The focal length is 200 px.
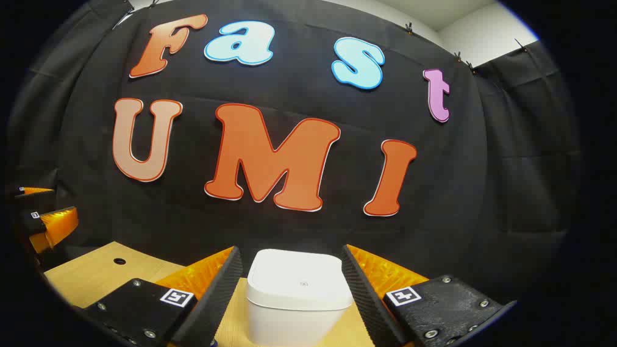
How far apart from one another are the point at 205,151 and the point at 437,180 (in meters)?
0.80

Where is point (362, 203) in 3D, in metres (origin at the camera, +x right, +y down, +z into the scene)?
(0.169, 0.106, 0.592)

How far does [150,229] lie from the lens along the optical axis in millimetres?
469

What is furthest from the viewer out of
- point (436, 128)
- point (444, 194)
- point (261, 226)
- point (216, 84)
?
point (444, 194)

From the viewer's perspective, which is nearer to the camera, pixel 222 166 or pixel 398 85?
pixel 222 166

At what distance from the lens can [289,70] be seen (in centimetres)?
47.1

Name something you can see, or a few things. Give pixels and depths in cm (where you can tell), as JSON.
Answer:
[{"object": "black cloth wall", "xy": [507, 184]}, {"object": "garbage bin", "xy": [297, 300], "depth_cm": 25.2}]

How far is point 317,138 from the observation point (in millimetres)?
512

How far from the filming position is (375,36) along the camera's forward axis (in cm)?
50.6

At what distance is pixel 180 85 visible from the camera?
16.09 inches

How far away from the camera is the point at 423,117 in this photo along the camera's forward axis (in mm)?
586

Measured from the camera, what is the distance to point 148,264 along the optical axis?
435 millimetres

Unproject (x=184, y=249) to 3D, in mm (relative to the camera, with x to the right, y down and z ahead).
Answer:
(-401, 294, 509)

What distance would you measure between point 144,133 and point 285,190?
0.46 meters

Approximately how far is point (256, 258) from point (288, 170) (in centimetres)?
26.1

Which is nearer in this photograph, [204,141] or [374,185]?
[204,141]

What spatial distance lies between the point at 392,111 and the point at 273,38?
1.475 feet

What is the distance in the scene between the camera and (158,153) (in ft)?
1.40
